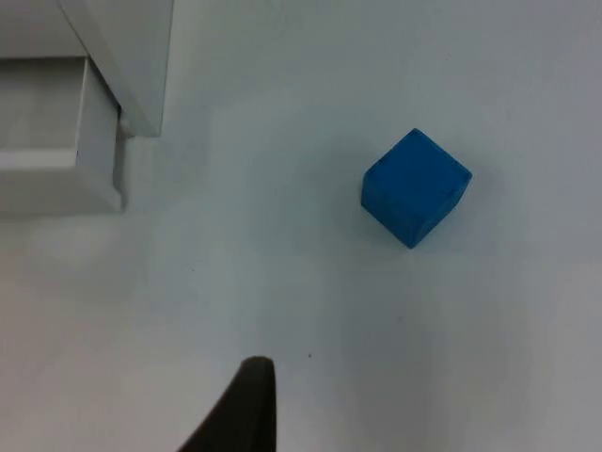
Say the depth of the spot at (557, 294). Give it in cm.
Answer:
37.7
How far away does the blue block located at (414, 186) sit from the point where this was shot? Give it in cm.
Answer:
35.2
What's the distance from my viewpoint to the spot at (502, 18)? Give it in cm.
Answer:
45.5
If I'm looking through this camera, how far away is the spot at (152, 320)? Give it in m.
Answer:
0.381
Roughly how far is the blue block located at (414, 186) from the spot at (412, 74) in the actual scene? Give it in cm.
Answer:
12.9
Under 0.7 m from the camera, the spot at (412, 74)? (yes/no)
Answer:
yes
